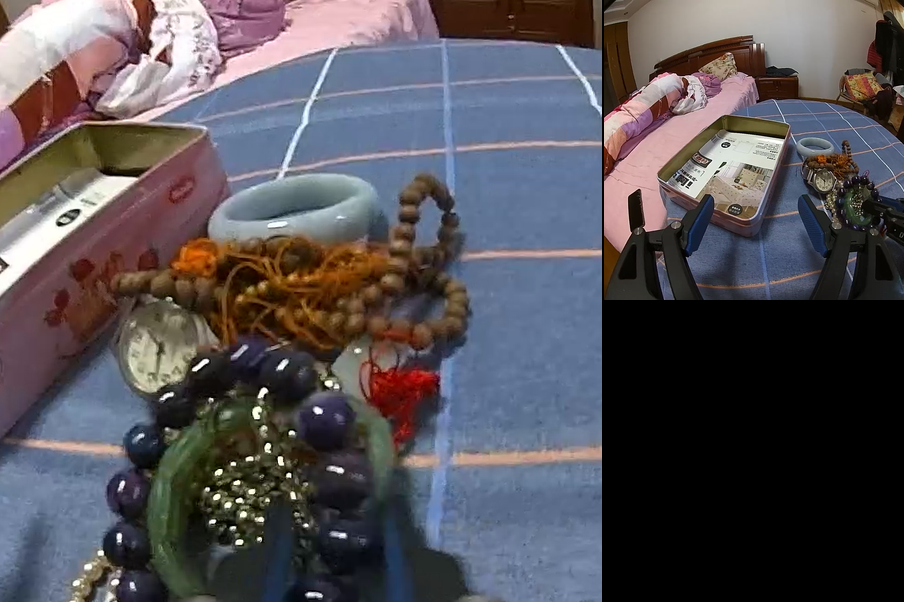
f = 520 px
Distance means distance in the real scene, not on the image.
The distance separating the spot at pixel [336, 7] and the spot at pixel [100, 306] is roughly 1434 millimeters.
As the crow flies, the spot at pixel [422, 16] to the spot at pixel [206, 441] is 1595 millimeters.
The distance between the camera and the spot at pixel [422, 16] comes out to 1376 millimeters.
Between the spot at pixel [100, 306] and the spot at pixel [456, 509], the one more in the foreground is the spot at pixel [456, 509].
